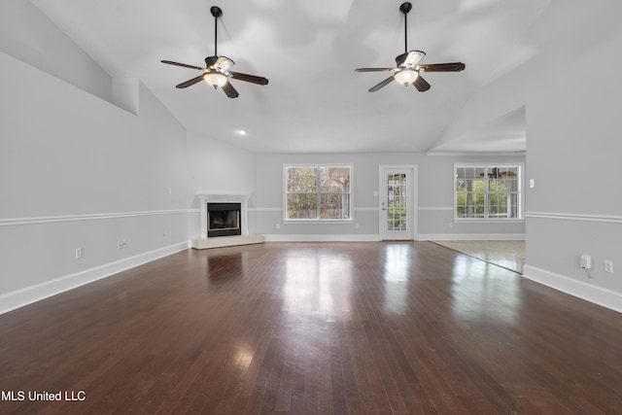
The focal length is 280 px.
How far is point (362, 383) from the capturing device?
5.39 feet

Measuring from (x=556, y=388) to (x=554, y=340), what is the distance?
0.74 metres

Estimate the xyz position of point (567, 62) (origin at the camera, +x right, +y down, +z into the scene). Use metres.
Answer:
(2.95, -1.67, 3.26)

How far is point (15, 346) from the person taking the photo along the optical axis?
2.10 metres

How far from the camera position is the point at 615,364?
1840 mm

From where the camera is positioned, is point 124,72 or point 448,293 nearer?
point 448,293

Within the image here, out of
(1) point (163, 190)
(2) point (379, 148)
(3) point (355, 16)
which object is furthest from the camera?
(2) point (379, 148)

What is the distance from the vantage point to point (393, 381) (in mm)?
1659

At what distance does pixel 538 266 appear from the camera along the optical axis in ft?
12.1

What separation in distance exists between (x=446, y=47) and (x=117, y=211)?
5.52 meters

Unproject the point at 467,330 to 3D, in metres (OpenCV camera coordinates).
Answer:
(1.29, 1.01, 2.32)

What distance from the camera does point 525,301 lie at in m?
3.00

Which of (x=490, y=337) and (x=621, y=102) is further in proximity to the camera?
(x=621, y=102)

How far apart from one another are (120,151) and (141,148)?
0.53m

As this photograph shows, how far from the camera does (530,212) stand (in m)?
3.89

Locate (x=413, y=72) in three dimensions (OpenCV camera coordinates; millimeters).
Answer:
(1285, -1693, 3549)

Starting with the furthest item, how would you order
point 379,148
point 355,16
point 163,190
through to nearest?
point 379,148, point 163,190, point 355,16

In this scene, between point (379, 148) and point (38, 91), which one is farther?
point (379, 148)

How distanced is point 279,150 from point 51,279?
5427 mm

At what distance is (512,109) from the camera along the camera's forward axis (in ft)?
13.7

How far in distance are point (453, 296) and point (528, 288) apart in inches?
43.7

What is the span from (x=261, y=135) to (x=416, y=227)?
475 cm

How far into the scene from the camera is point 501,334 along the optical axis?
226cm
